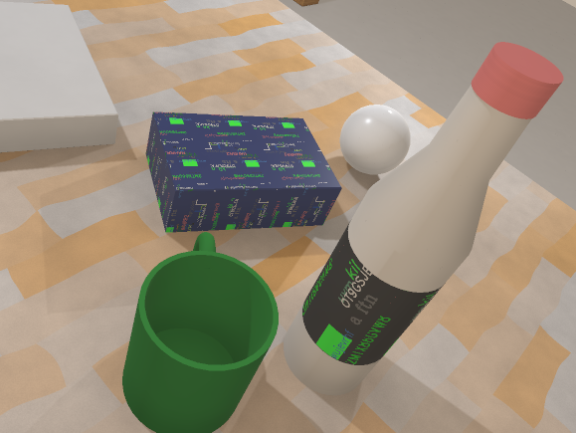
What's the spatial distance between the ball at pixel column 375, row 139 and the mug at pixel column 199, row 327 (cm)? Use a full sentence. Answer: The 3D distance between the ball at pixel column 375, row 139 and the mug at pixel column 199, row 327 comes to 24 centimeters.
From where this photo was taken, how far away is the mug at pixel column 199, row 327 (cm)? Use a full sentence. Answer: The mug at pixel column 199, row 327 is at a depth of 35 centimeters.
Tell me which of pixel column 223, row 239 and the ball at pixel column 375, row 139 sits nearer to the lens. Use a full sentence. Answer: Of pixel column 223, row 239 and the ball at pixel column 375, row 139, the shallower in depth is pixel column 223, row 239.
